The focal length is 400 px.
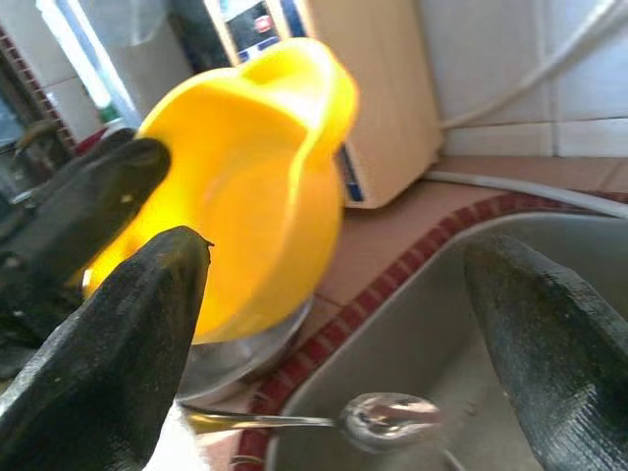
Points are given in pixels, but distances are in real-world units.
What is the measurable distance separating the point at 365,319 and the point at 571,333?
24.6 cm

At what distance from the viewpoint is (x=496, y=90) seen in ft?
1.294

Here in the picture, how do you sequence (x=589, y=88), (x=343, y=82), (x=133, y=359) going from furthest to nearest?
(x=589, y=88) → (x=343, y=82) → (x=133, y=359)

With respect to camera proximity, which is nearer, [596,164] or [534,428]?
[534,428]

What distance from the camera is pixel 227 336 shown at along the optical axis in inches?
5.42

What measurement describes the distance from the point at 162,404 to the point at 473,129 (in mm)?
438

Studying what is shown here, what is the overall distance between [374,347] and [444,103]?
28.8cm

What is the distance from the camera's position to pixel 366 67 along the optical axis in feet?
1.133

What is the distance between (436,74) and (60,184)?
1.288 feet

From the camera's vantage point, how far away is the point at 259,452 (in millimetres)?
236

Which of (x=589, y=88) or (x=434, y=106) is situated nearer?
(x=589, y=88)

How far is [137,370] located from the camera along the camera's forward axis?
0.063 metres

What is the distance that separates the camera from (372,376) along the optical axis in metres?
0.313

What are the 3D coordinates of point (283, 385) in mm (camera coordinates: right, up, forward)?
(-22, -107, 268)

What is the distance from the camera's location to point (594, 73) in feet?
1.076

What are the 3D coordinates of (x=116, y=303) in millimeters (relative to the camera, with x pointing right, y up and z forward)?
(-33, -13, 65)

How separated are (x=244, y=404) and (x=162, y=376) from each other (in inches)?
8.16

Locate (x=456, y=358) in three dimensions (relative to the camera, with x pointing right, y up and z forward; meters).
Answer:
(0.137, -0.126, 0.379)

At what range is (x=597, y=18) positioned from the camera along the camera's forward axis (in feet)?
1.008

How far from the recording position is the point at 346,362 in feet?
0.967

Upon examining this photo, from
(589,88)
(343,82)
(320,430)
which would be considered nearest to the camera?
(343,82)

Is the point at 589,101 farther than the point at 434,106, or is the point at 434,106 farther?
the point at 434,106

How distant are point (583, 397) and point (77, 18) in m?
0.543
